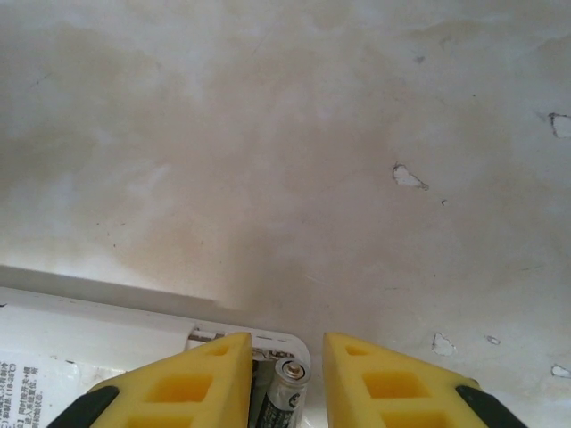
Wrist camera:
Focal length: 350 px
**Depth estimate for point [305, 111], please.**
~4.3 in

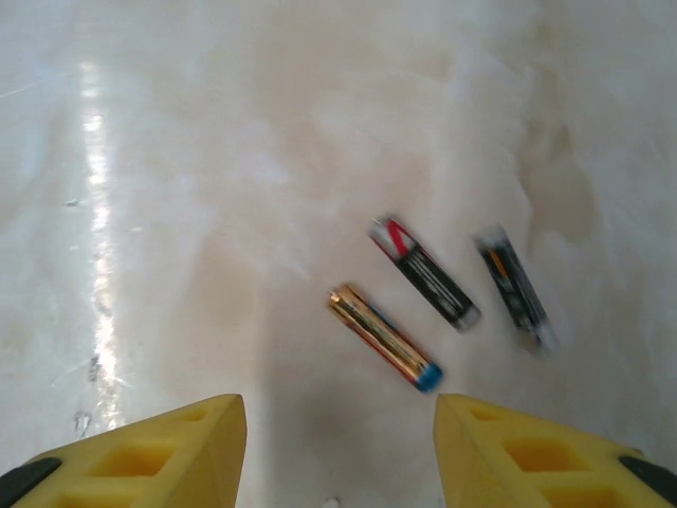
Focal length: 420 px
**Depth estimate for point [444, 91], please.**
~5.3 in

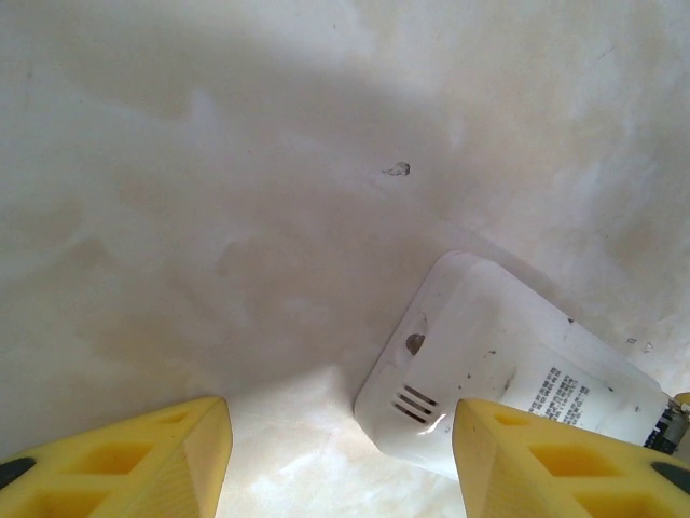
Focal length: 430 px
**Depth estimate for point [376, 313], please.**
~4.1 in

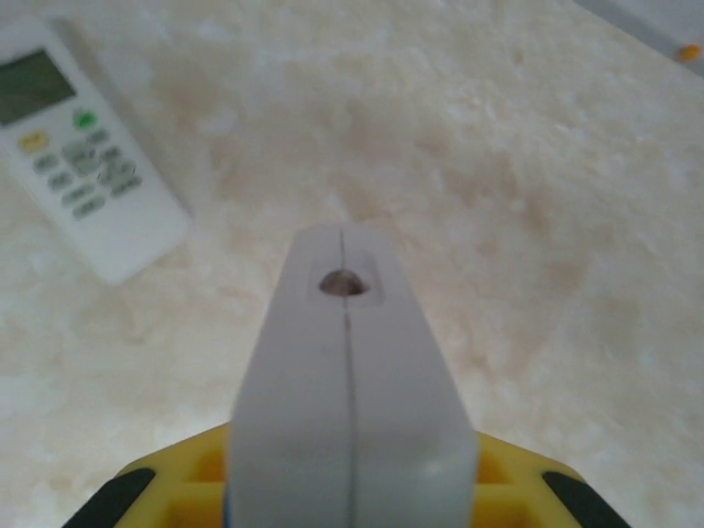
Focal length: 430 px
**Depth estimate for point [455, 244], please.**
~12.7 in

